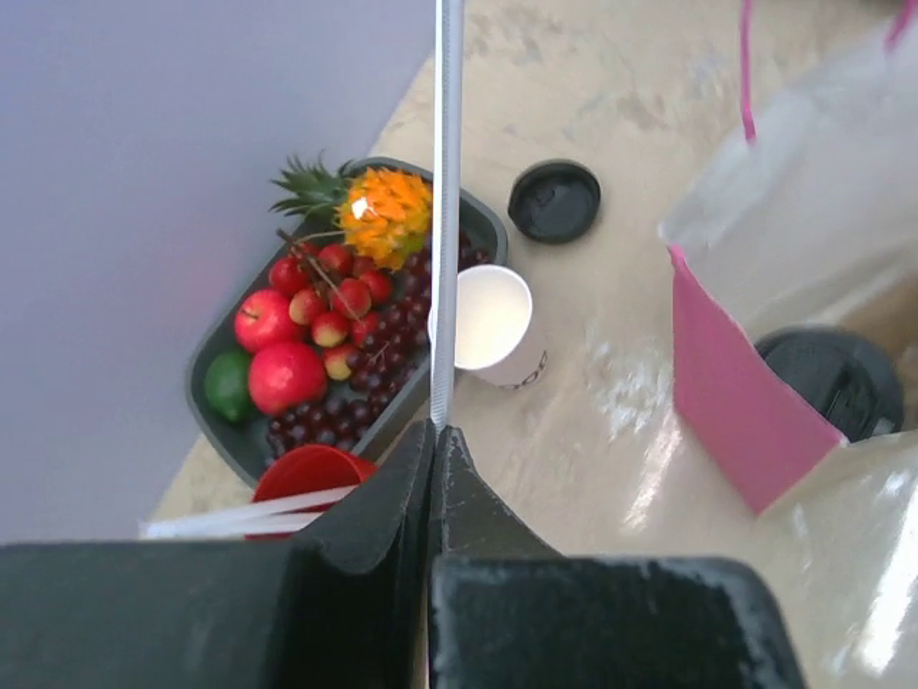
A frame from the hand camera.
Input: Check whether the width of the black lid at (x=555, y=197) is under 0.04 m. Answer in JSON.
Output: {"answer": false}
Input: For my depth test, please say which of the dark fruit tray and the bag at (x=795, y=233) is the farther object. Answer in JSON.
Output: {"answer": "dark fruit tray"}
